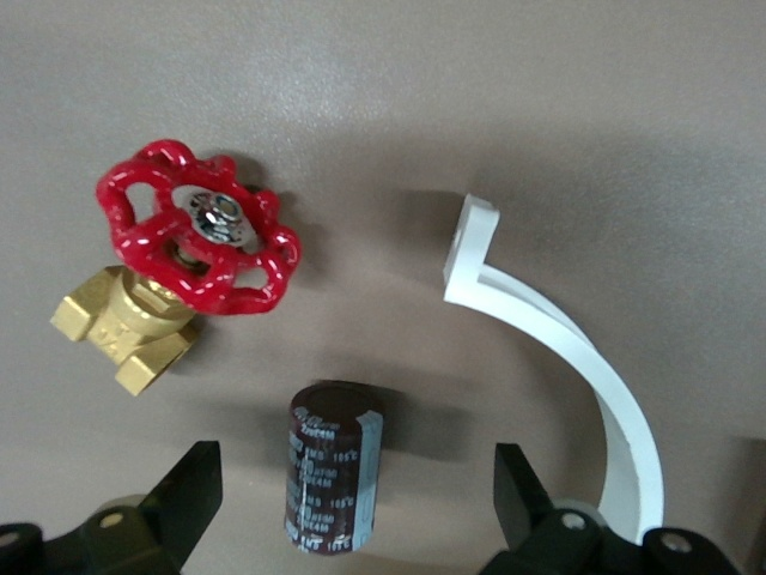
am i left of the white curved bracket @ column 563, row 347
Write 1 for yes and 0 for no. 1
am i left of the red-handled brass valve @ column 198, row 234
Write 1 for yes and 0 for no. 0
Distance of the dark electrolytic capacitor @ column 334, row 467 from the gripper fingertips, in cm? about 3.2 cm
